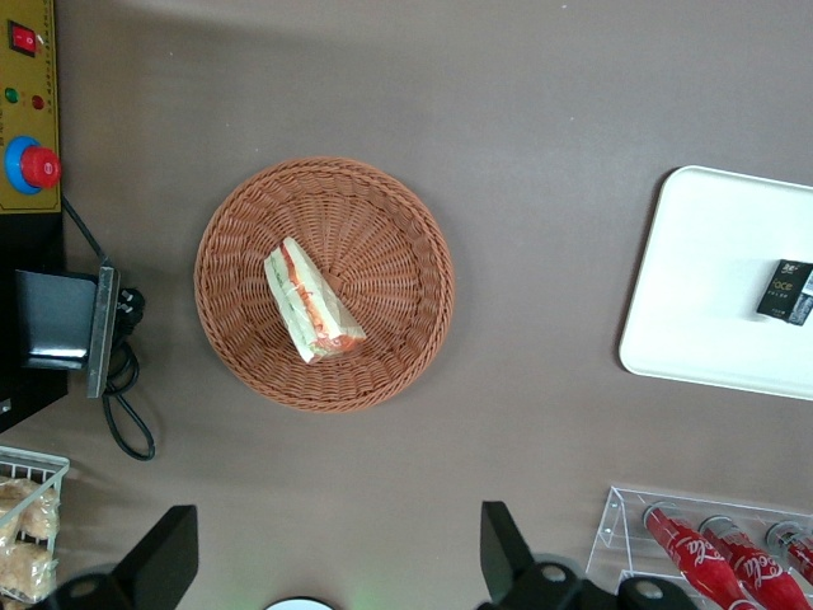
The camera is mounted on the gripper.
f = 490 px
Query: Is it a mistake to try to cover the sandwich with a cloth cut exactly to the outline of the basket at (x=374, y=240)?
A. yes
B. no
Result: B
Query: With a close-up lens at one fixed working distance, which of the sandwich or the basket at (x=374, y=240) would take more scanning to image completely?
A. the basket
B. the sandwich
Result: A
